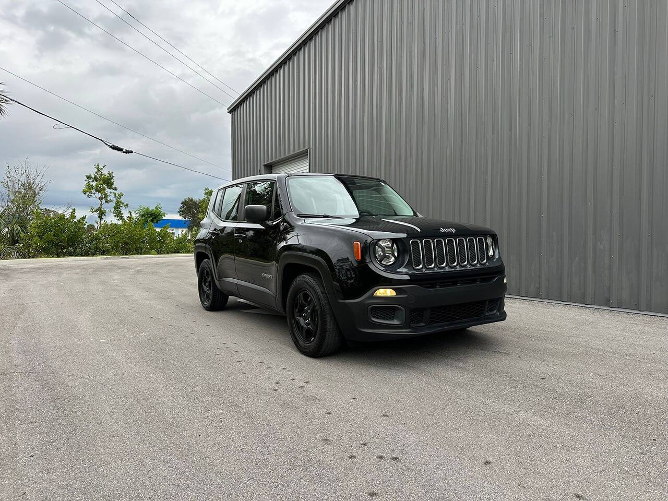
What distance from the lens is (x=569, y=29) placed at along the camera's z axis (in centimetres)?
733

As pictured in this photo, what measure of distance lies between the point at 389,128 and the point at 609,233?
5.46 m

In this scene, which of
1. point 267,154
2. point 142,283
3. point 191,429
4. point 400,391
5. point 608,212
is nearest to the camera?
point 191,429

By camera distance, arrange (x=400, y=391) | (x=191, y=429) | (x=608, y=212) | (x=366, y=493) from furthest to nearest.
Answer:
(x=608, y=212) > (x=400, y=391) > (x=191, y=429) > (x=366, y=493)

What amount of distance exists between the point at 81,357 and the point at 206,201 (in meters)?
49.8

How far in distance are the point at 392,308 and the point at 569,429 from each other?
150 centimetres

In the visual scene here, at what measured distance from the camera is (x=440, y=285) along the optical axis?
393cm

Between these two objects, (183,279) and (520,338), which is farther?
(183,279)

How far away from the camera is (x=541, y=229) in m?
7.68

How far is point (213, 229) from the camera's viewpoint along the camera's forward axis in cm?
638

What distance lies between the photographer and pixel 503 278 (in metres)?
4.43

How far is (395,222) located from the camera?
4332 millimetres

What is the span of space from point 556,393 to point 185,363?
3.08 m

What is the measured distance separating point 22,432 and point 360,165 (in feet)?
32.2

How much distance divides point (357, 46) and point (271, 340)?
30.6ft

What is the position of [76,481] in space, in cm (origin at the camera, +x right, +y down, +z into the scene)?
(-124, 112, 222)

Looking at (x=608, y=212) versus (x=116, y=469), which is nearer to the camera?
(x=116, y=469)

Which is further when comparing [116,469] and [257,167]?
[257,167]

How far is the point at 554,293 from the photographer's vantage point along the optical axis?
7.54 metres

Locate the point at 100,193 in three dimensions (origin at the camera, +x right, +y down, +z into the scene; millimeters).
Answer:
(-15335, -3726, 30250)

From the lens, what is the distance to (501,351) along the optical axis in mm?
4453

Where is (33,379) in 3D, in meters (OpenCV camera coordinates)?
(-2.44, 1.05, 3.73)

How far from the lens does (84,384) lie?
3615mm
